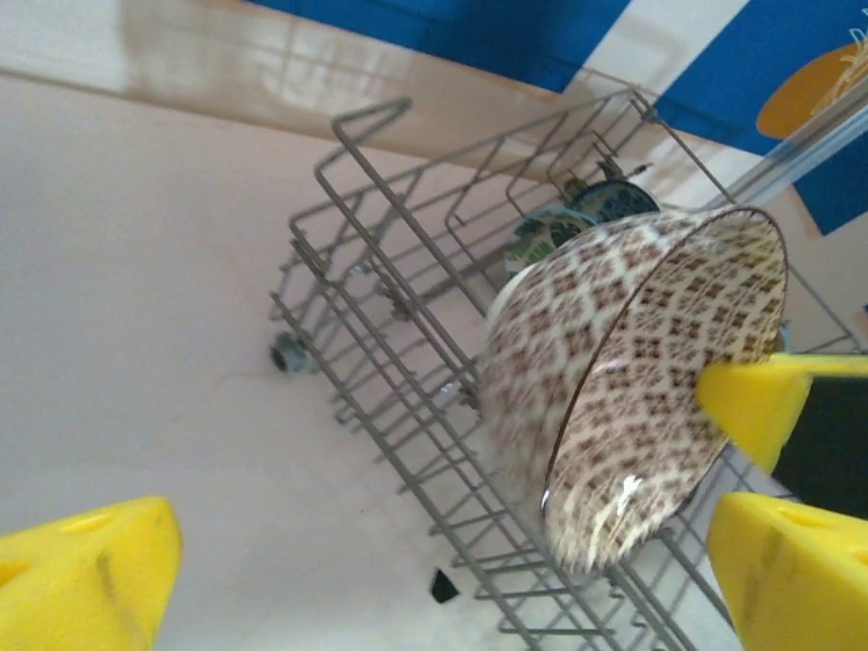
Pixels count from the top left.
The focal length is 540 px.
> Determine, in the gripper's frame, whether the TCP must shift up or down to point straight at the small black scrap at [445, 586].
down
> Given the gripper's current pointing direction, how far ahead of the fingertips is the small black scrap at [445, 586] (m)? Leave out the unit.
0.225
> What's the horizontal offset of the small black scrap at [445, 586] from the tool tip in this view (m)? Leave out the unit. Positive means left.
-0.005
